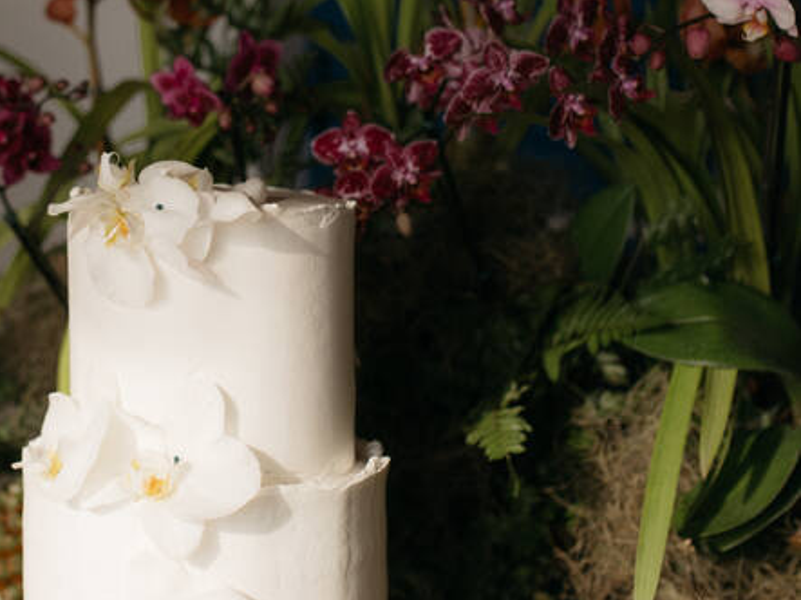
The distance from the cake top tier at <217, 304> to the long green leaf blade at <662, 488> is 0.3 m.
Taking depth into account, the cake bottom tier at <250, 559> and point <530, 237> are 0.4 m apart.
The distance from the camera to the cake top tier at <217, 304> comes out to 1.3 m.
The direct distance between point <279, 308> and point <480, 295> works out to 0.3 m.
